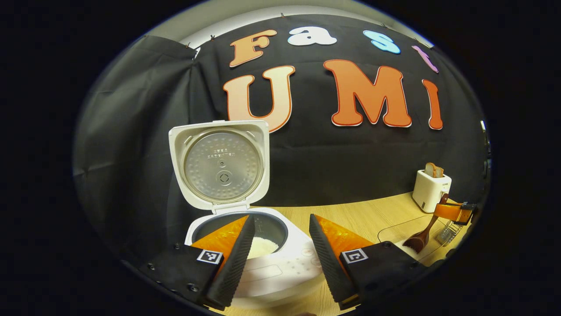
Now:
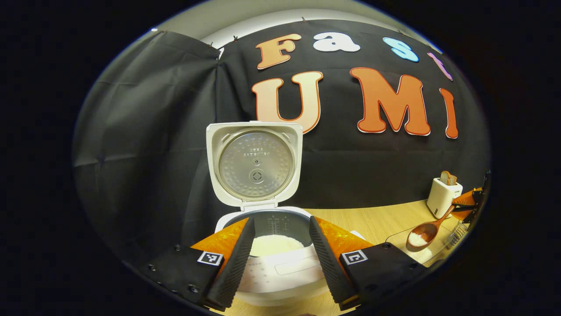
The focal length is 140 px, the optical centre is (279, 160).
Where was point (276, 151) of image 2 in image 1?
[242, 151]
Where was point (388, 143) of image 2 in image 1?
[366, 136]
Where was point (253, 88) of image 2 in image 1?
[224, 87]
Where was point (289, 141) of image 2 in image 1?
[256, 140]
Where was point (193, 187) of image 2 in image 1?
[170, 191]
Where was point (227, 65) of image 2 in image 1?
[201, 64]
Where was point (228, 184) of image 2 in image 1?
[196, 187]
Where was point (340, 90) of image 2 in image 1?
[313, 83]
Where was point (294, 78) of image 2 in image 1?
[265, 73]
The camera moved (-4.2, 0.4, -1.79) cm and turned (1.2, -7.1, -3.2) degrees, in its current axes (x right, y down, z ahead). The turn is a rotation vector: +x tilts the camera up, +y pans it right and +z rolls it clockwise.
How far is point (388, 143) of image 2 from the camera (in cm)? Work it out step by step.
Same point in image 1: (366, 136)
Lens distortion: too large to triangulate
Depth ≈ 43.5 cm
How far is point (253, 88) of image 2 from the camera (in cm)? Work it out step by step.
Same point in image 1: (224, 87)
Lens distortion: too large to triangulate
Depth ≈ 61.6 cm
